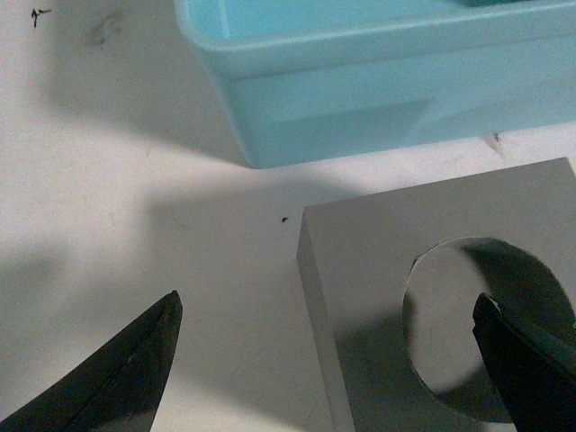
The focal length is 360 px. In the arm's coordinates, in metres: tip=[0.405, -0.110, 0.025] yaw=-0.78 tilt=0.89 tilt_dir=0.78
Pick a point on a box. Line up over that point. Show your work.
Box: pixel (319, 78)
Spot straight below the gripper: (319, 296)
Gap right in the image ≈ 0.000 m
Gap up in the image ≈ 0.068 m
Image right, in the arm's axes = (cos(yaw), sin(yaw)) = (cos(-0.78), sin(-0.78)) = (0.711, -0.703)
Image up, in the arm's axes = (-sin(yaw), cos(yaw)) = (0.703, 0.711)
Move = gap right * image right + gap up * image up = 0.000 * (0.711, -0.703) + 0.068 * (0.703, 0.711) = (0.048, 0.048) m
Goal = tip + move = (0.405, -0.110) + (0.048, 0.048) = (0.453, -0.062) m
Length of the move = sqrt(0.048^2 + 0.048^2) = 0.068 m
Lined up to begin with (within 0.02 m)? 0.068 >= 0.02, so no
